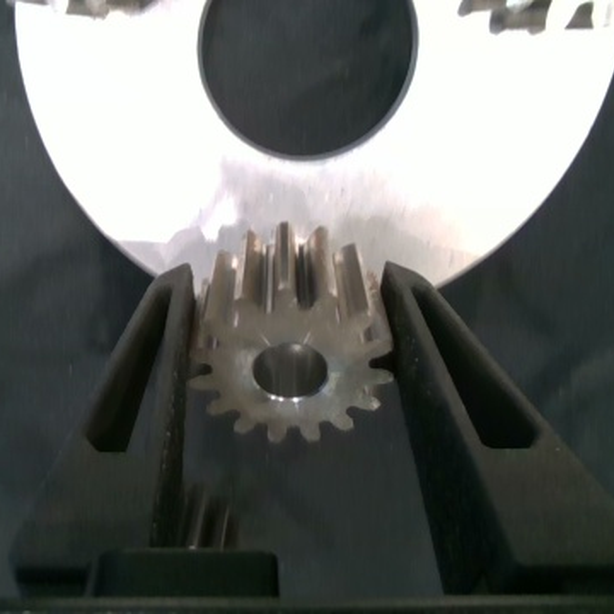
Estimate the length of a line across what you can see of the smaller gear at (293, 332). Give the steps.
Physical size ≈ 3.6 cm
Edge pixels: (200, 327), (390, 339)
Size in the image = sqrt((390 - 200)^2 + (339 - 327)^2) = 190 px
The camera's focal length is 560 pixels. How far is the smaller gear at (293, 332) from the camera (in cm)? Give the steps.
Distance = focal length * physical size / size in the image = 560 * 3.6 / 190 = 10.6 cm
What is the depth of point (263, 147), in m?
0.142
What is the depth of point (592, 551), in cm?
6.3
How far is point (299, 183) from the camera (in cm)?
14.2
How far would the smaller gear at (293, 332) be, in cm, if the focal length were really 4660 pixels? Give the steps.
Distance = focal length * physical size / size in the image = 4660 * 3.6 / 190 = 88.3 cm
